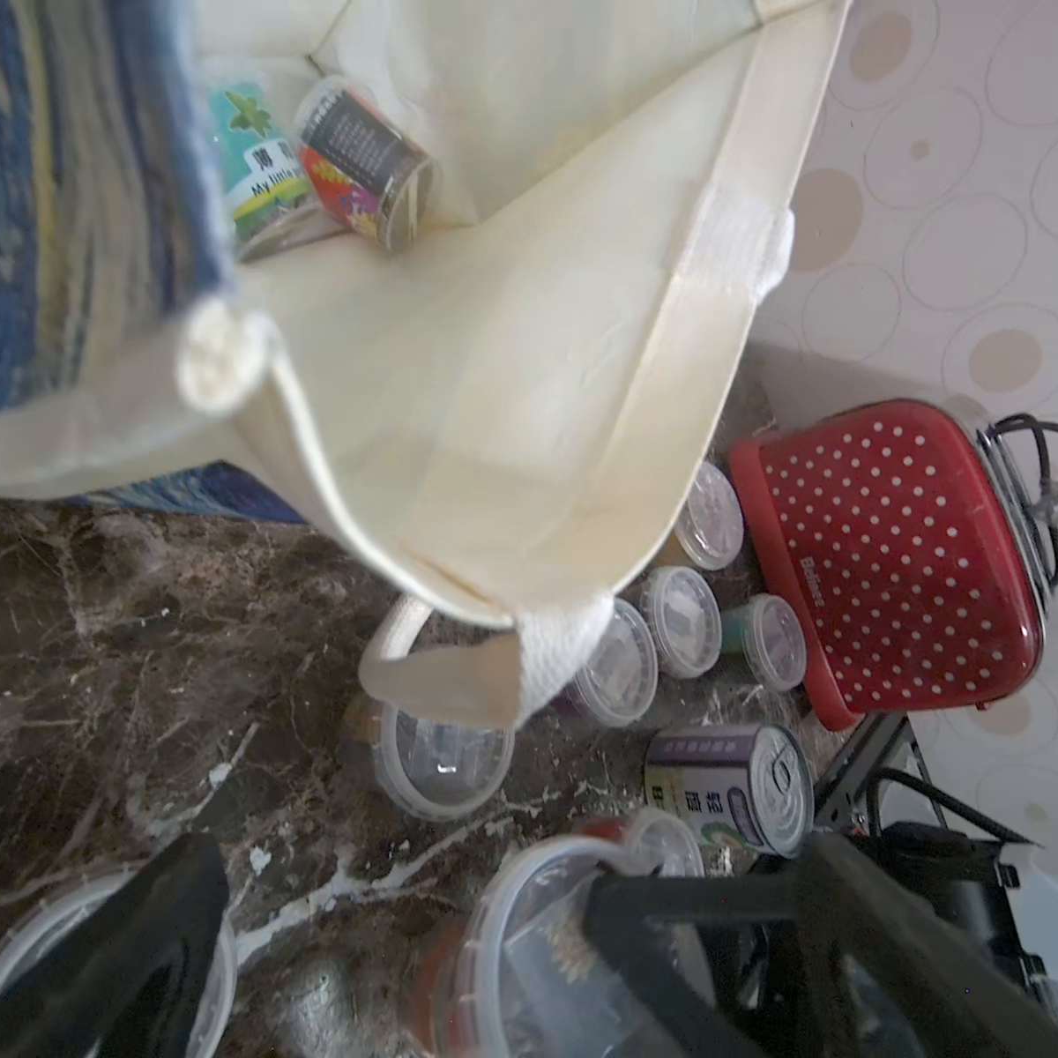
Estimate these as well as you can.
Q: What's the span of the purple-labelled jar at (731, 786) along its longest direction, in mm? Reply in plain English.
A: In real life, the purple-labelled jar at (731, 786) is about 111 mm long.
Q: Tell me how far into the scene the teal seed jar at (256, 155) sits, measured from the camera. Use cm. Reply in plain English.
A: The distance from the camera to the teal seed jar at (256, 155) is 28.0 cm.
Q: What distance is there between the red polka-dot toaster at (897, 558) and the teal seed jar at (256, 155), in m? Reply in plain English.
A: Going straight from the red polka-dot toaster at (897, 558) to the teal seed jar at (256, 155) covers 0.528 m.
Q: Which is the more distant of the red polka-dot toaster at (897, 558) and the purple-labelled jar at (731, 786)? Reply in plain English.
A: Ranking the red polka-dot toaster at (897, 558) and the purple-labelled jar at (731, 786) by depth, the farther comes out as the red polka-dot toaster.
